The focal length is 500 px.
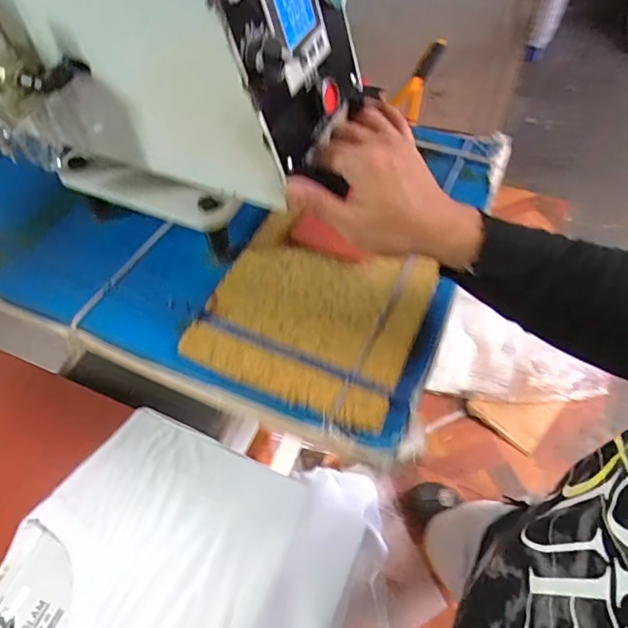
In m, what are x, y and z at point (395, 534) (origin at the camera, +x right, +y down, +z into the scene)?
(0.205, 0.558, 1.260)

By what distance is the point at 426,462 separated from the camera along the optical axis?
140.7cm

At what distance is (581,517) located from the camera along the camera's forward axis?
0.918ft

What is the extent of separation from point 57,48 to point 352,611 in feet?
4.043

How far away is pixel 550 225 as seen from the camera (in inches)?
79.02

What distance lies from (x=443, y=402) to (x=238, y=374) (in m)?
1.197

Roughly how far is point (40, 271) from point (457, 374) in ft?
4.149

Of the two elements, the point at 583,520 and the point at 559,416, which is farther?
the point at 559,416

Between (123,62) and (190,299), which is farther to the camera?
(190,299)

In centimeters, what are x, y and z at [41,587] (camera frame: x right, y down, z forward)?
(-23.9, 23.9, 43.6)

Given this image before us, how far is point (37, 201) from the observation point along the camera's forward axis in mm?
544

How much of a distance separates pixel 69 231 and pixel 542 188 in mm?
2224

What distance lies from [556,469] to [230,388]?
4.218 ft

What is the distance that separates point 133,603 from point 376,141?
0.429 m

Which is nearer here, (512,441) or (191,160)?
(191,160)

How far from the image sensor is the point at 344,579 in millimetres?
458

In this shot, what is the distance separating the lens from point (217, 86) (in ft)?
1.081

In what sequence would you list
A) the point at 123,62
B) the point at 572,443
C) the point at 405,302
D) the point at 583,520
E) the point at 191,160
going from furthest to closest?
the point at 572,443, the point at 405,302, the point at 191,160, the point at 123,62, the point at 583,520

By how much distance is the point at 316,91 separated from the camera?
0.394 m

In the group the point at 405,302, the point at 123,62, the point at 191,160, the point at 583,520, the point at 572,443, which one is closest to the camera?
the point at 583,520

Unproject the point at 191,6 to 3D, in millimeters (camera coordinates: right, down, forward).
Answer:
(-72, -180, 291)

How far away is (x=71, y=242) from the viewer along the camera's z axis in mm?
534

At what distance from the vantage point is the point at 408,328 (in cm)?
43.2
